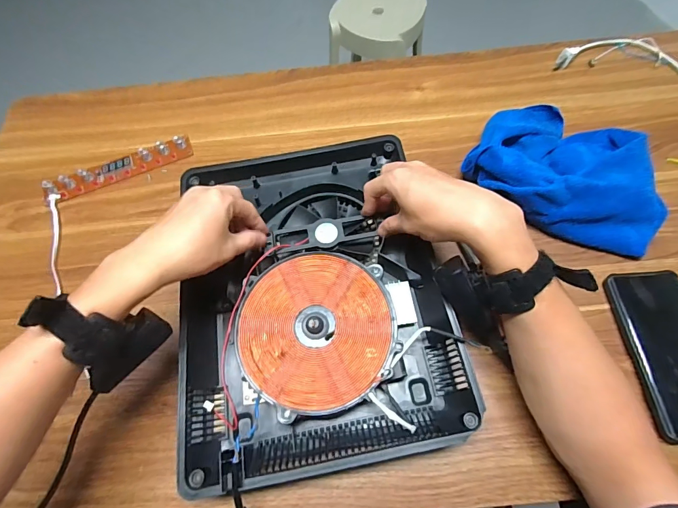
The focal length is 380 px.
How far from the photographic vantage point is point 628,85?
0.562m

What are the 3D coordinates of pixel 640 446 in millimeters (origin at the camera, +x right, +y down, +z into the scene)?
(230, 146, 297)

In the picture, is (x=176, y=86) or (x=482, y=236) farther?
(x=176, y=86)

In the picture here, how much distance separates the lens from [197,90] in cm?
58.7

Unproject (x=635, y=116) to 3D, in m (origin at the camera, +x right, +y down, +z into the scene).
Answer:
(0.434, -0.203, 0.542)

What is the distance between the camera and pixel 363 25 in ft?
3.502

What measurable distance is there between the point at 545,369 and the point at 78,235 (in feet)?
1.827

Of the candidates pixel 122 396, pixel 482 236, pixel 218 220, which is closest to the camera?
pixel 482 236

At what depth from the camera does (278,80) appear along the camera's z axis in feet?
1.946

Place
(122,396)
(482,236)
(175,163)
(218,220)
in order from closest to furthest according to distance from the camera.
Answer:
(482,236) → (218,220) → (122,396) → (175,163)

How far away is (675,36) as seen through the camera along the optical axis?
601 millimetres

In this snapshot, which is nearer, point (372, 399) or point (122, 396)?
point (372, 399)

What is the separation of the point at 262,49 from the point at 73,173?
1900 millimetres

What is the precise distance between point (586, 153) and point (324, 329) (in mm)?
380

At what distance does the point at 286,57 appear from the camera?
6.783 feet

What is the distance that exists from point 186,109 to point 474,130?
431 millimetres

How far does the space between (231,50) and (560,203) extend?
223.0 centimetres

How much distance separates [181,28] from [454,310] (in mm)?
2450

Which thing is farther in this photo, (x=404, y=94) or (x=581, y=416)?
(x=404, y=94)

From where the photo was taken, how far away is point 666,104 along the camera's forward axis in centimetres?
54.8

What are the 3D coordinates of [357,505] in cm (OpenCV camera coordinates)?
(1.8, 23.8, 37.8)

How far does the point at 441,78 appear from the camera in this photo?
1.890 feet

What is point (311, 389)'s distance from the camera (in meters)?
0.366
